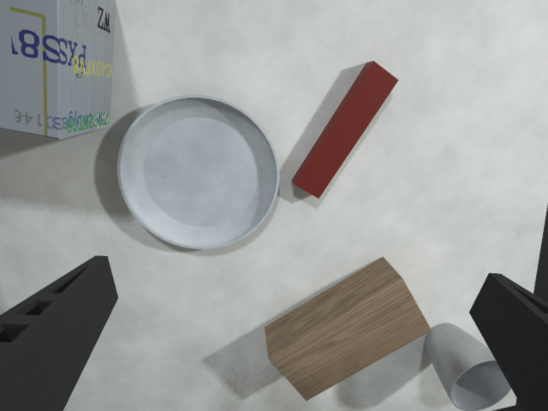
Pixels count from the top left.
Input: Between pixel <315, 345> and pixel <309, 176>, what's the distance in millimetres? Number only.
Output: 169
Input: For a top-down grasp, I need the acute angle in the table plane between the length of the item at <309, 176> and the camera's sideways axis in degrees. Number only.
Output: 58
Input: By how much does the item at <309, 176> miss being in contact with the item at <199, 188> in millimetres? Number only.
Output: 14
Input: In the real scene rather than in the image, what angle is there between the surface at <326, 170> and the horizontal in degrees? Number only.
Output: 0
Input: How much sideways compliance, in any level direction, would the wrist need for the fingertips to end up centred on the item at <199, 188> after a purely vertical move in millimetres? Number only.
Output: 53
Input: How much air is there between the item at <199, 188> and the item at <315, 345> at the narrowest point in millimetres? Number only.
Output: 111
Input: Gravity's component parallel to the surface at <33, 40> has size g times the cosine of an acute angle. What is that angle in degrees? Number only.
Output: 90
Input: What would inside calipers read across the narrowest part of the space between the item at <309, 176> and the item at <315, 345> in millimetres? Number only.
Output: 105
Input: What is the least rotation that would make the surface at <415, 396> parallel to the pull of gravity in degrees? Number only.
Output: 90
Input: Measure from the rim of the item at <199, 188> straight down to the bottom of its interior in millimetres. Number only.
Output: 11
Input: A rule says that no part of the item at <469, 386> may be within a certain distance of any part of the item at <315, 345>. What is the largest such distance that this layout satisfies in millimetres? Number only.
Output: 42
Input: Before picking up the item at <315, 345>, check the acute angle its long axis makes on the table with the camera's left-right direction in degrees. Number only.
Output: 32
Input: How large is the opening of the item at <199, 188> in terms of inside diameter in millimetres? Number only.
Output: 135
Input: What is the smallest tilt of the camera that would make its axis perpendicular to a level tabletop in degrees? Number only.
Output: 21
